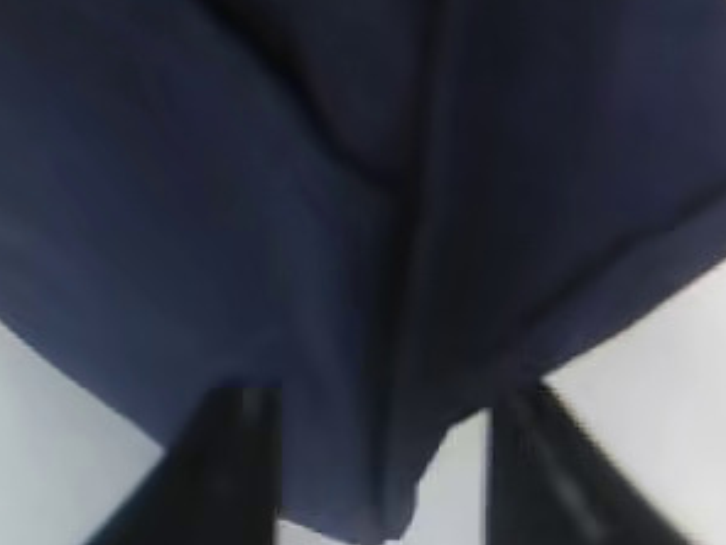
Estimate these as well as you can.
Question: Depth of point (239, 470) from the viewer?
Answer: It's about 3.9 inches away.

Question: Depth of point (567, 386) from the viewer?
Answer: It's about 10.2 inches away.

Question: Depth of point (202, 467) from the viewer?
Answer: It's about 3.9 inches away.

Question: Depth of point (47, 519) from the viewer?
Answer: It's about 9.6 inches away.

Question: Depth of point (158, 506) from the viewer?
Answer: It's about 3.7 inches away.

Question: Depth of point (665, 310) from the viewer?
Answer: It's about 10.4 inches away.

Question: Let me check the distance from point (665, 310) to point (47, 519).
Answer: Roughly 5.3 inches.

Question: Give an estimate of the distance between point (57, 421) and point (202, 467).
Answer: Just about 6.1 inches.

